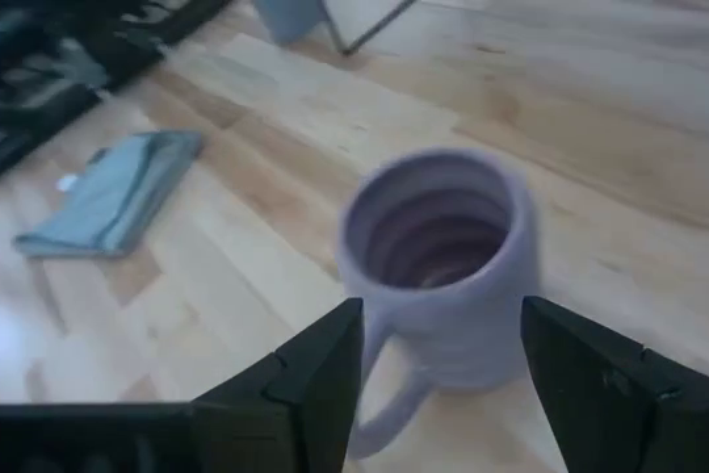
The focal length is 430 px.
Which is in closer range of the fingertips, the grey-blue cloth at (128, 181) or the ribbed lavender mug at (436, 248)?
=> The ribbed lavender mug.
